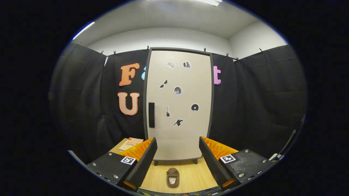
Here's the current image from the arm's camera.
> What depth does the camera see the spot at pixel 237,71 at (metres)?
roughly 1.018 m
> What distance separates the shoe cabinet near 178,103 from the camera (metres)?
roughly 0.441 m
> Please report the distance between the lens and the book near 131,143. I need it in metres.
roughly 0.650 m
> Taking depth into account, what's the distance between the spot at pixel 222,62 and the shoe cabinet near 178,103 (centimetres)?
roughly 114.2 cm
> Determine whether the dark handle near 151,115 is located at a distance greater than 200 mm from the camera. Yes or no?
yes
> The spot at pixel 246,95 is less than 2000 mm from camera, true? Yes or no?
yes
